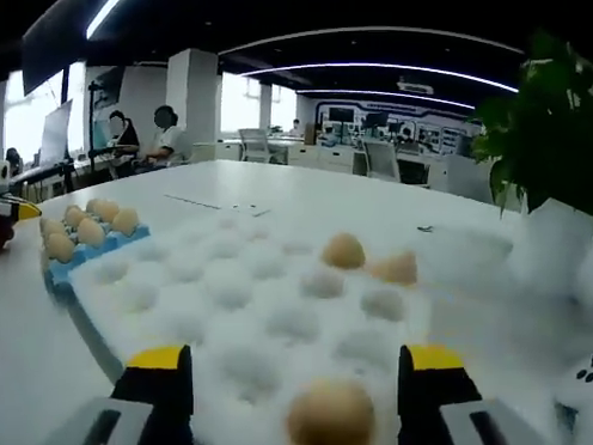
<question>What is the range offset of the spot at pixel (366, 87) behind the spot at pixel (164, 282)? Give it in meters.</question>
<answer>4.95 metres</answer>
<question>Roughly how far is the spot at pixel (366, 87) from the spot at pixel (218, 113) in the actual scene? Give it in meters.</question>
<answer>3.38 metres</answer>
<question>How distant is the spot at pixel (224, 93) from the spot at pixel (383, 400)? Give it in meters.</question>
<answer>5.62 metres</answer>
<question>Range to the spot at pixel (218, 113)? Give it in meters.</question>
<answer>4.64 metres</answer>
